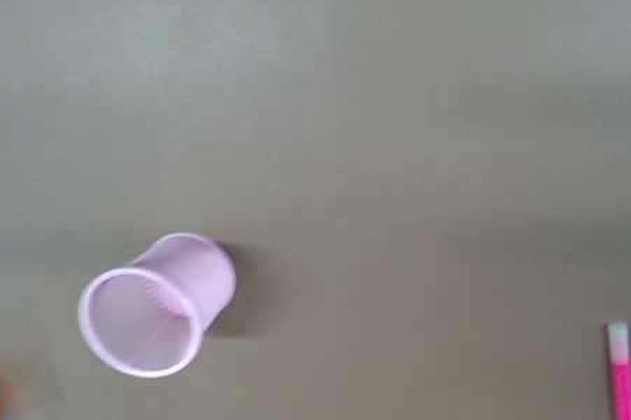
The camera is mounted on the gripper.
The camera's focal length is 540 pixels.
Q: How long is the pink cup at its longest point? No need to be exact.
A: 5 inches
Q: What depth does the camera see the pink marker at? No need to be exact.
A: 19 inches
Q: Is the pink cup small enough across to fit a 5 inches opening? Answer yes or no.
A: yes
